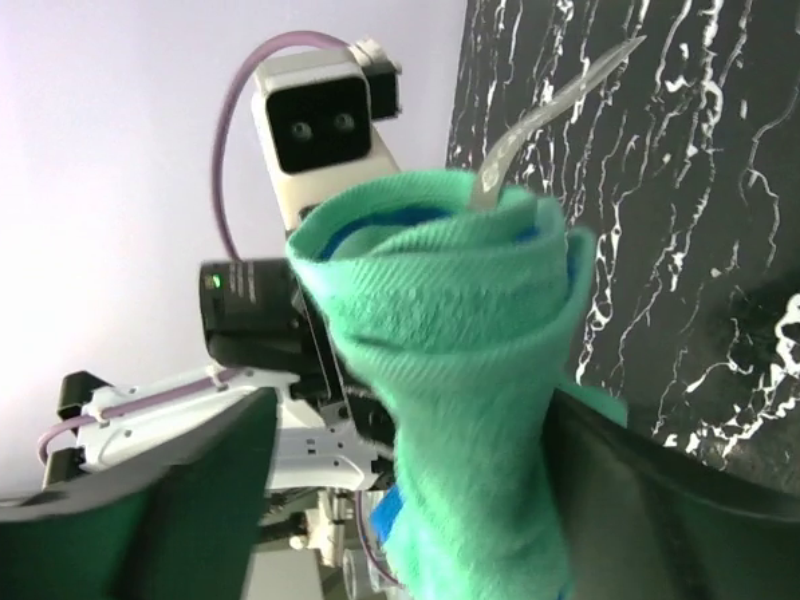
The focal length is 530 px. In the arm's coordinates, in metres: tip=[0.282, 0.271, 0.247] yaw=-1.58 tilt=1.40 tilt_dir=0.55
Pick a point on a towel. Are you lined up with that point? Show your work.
Towel: at (452, 307)
Where the gripper would land, going straight down: right of the picture
Gap right in the picture: about 0.050 m, ignoring height (the point only appears left of the landing spot because of the viewpoint)
Gap up in the picture: about 0.017 m
Picture right, in the arm's axes = (cos(yaw), sin(yaw)) = (cos(-1.58), sin(-1.58)) = (-0.009, -1.000)
Picture up, in the arm's axes = (-sin(yaw), cos(yaw)) = (1.000, -0.009)
Move = gap right * picture right + gap up * picture up = 0.050 * (-0.009, -1.000) + 0.017 * (1.000, -0.009) = (0.017, -0.050) m
Target = tip + move = (0.282, 0.271) + (0.017, -0.050) = (0.299, 0.221) m
Distance to move = sqrt(0.017^2 + (-0.050)^2) = 0.053 m
Lined up (within 0.02 m)? 0.053 >= 0.02, so no
